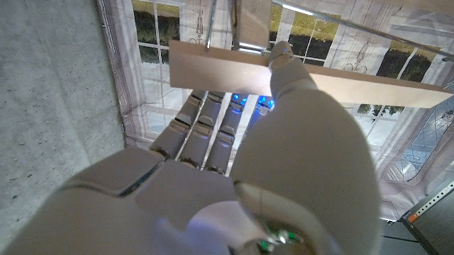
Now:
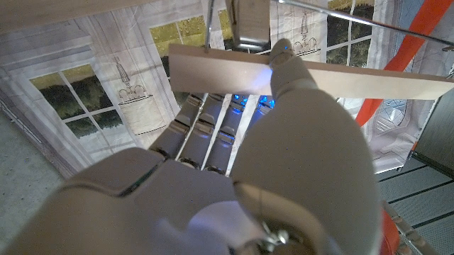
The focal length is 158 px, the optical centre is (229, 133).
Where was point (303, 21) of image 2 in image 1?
[362, 48]
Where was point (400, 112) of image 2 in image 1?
[414, 170]
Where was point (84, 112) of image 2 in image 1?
[156, 43]
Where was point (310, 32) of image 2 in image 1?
[364, 60]
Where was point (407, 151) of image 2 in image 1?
[405, 209]
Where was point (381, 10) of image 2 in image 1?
[437, 69]
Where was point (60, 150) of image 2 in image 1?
[124, 65]
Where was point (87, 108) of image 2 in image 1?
[160, 41]
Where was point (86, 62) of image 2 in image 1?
[176, 4]
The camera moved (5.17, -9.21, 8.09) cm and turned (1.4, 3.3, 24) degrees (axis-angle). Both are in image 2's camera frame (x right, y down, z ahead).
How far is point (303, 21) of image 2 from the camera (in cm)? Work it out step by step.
Same point in image 1: (362, 48)
Lens distortion: small, but non-square pixels can throw off triangulation
Estimated depth: about 48.7 cm
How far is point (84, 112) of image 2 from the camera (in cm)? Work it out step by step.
Same point in image 1: (156, 43)
Lens distortion: small, but non-square pixels can throw off triangulation
Estimated depth: about 50.1 cm
